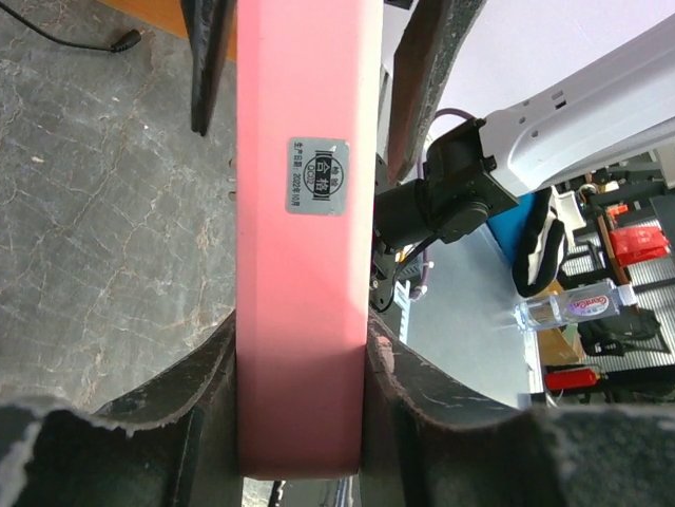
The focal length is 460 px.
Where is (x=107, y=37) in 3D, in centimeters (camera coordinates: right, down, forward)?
(-15.1, -14.1, 28.7)

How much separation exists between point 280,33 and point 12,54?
8.83 inches

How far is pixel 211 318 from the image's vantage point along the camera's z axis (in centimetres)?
29.0

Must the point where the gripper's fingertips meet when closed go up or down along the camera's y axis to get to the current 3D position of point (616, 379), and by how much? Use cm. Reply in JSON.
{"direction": "down", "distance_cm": 74.8}

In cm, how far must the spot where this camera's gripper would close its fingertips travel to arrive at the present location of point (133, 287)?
14.6

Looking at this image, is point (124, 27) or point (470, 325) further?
point (470, 325)

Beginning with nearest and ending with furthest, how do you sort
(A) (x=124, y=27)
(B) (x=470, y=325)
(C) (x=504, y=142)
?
(A) (x=124, y=27)
(C) (x=504, y=142)
(B) (x=470, y=325)

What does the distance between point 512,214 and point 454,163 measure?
0.48 m

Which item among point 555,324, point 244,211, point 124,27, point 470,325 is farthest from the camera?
point 555,324

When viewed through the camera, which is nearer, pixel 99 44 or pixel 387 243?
pixel 99 44

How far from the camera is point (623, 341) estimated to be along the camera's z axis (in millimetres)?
3187

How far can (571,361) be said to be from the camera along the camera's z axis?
2.74m

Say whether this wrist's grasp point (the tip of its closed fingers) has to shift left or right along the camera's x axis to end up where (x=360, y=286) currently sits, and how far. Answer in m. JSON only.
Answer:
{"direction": "right", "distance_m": 0.017}

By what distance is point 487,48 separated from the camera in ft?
2.12

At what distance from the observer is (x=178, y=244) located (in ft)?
0.94

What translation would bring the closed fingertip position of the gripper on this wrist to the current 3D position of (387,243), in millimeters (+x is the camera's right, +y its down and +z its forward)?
(63, -29, 331)

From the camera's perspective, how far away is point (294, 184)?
0.319ft

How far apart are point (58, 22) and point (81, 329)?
18.5 cm

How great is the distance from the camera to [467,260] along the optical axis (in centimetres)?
72.3

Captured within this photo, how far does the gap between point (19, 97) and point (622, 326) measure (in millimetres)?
3685

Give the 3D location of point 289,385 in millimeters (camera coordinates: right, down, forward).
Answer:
(-9, 24, 82)

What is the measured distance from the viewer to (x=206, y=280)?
29.6 cm

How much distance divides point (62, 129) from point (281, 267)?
0.21 m

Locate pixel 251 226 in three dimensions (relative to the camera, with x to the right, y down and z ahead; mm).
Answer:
(-19, -6, 98)

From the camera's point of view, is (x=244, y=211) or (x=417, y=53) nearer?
(x=244, y=211)

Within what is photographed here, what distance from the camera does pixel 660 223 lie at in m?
3.12

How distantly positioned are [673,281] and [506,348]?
3001 millimetres
